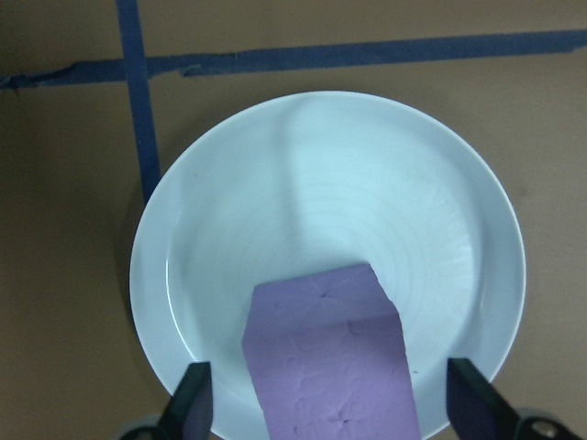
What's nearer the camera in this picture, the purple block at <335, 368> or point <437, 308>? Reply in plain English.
The purple block at <335, 368>, I think.
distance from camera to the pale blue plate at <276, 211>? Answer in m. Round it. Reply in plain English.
The pale blue plate at <276, 211> sits about 0.22 metres away.
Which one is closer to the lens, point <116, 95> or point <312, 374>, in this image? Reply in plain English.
Point <312, 374> is closer to the camera.
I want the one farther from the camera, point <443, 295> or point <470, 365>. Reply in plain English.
Point <443, 295>, it's more distant.
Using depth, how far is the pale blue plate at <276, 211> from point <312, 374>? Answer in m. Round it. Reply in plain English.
My estimate is 0.08 metres.
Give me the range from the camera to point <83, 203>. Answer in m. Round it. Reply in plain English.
0.22 metres or so.
